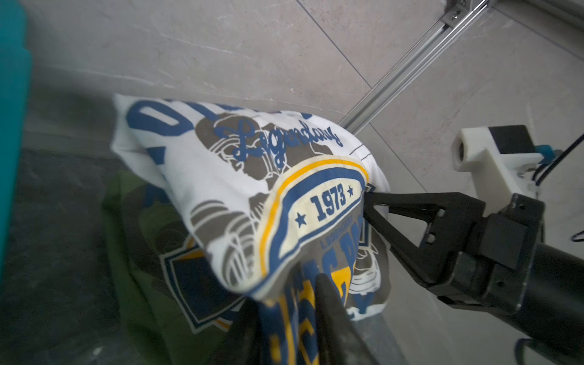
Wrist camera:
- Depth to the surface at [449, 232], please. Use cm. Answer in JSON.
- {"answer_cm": 13.8}
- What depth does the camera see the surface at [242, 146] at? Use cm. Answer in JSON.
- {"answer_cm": 9.6}
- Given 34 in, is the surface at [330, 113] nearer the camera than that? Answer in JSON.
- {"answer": true}
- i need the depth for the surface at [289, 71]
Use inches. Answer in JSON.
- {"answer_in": 11.6}
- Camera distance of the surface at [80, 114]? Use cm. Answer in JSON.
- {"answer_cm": 20.8}
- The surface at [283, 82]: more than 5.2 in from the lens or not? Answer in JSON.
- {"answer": true}
